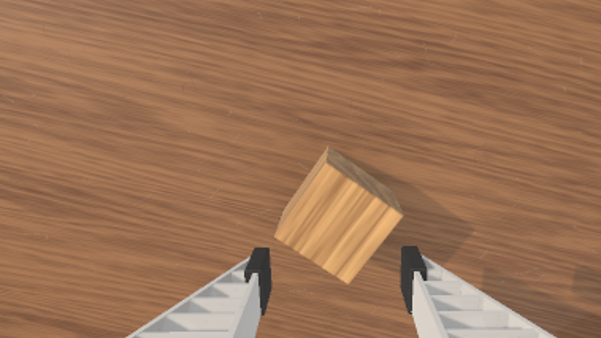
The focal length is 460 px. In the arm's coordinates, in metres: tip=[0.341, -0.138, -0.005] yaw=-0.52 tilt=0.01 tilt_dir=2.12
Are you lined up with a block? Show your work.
Block: at (338, 216)
Where the gripper would land: (336, 214)
Offset right in the picture ≈ 0.000 m
Offset up in the picture ≈ -0.001 m
Picture right, in the arm's axes = (cos(yaw), sin(yaw)) = (cos(-0.52), sin(-0.52)) = (0.868, -0.497)
Picture up, in the arm's axes = (-sin(yaw), cos(yaw)) = (0.497, 0.868)
Move = offset right · picture right + offset up · picture up = 0.000 · (0.868, -0.497) + (-0.001) · (0.497, 0.868) = (0.000, -0.001) m
Target = tip + move = (0.341, -0.138) + (0.000, -0.001) = (0.341, -0.139) m
Distance to move = √(0.000² + (-0.001)²) = 0.001 m
Lined up (within 0.02 m)? 0.001 < 0.02, so yes
